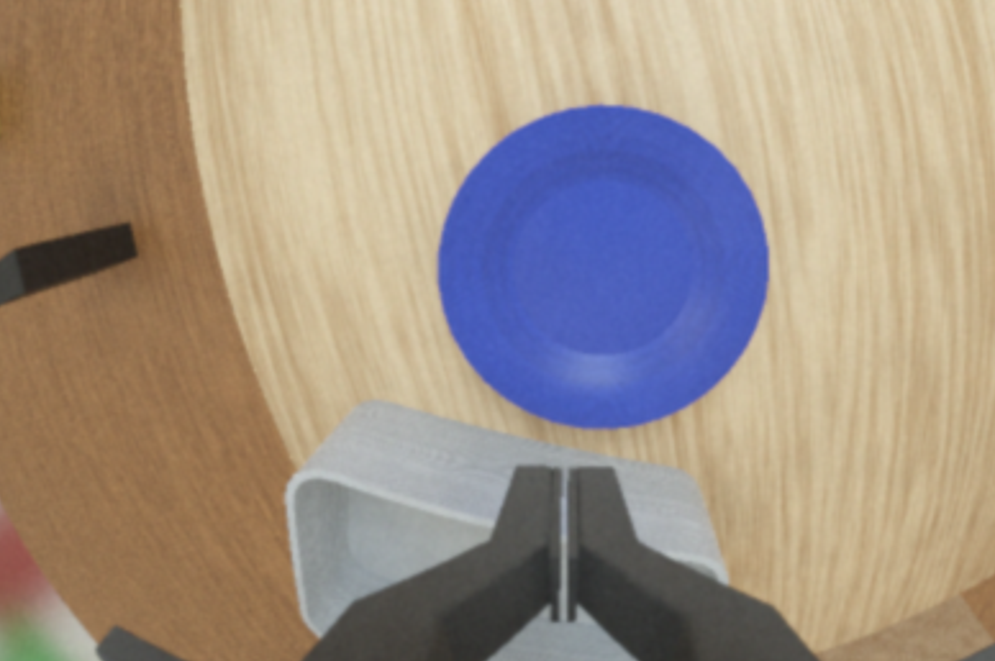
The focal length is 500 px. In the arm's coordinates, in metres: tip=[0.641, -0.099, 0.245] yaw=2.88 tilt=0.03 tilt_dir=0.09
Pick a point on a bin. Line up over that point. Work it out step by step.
Bin: at (470, 488)
Where the gripper would land: (578, 272)
Error right in the picture: about -0.051 m
Error up in the picture: about -0.100 m
Picture right, in the arm's axes = (cos(yaw), sin(yaw)) = (cos(2.88), sin(2.88)) = (-0.966, 0.259)
Picture up, in the arm's axes = (-sin(yaw), cos(yaw)) = (-0.259, -0.966)
Move = error right * picture right + error up * picture up = -0.051 * (-0.966, 0.259) + (-0.100) * (-0.259, -0.966) = (0.075, 0.083) m
New position = tip + move = (0.641, -0.099) + (0.075, 0.083) = (0.716, -0.016) m
Length of the move = sqrt(0.075^2 + 0.083^2) = 0.112 m
Lined up before the move (within 0.02 m)? 0.112 >= 0.02, so no
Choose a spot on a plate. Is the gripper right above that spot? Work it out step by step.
Plate: at (603, 267)
Where the gripper would land: (578, 272)
Error right in the picture: about 0.013 m
Error up in the picture: about 0.002 m
Picture right, in the arm's axes = (cos(yaw), sin(yaw)) = (cos(2.88), sin(2.88)) = (-0.966, 0.259)
Picture up, in the arm's axes = (-sin(yaw), cos(yaw)) = (-0.259, -0.966)
Move = error right * picture right + error up * picture up = 0.013 * (-0.966, 0.259) + 0.002 * (-0.259, -0.966) = (-0.013, 0.001) m
New position = tip + move = (0.641, -0.099) + (-0.013, 0.001) = (0.628, -0.098) m
Length of the move = sqrt((-0.013)^2 + 0.001^2) = 0.013 m
Lined up (within 0.02 m)? 0.013 < 0.02, so yes
